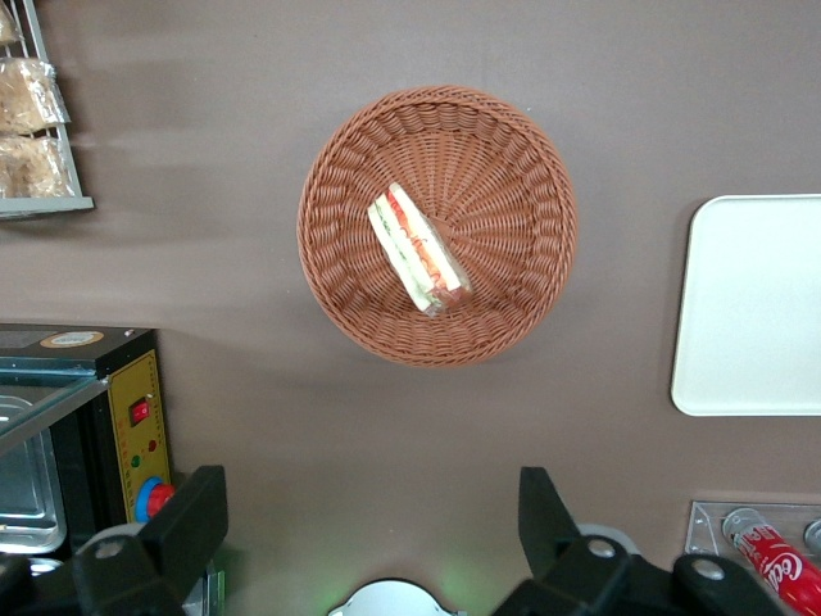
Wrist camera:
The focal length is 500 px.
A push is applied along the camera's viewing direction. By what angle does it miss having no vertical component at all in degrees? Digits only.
76
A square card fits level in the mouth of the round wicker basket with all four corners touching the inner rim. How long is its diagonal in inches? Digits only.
11
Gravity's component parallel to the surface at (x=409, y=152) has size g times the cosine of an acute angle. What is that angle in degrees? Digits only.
87
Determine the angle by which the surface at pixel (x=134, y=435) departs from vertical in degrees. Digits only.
1
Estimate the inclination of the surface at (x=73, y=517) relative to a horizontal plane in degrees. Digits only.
12
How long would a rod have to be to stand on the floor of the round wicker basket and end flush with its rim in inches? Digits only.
2
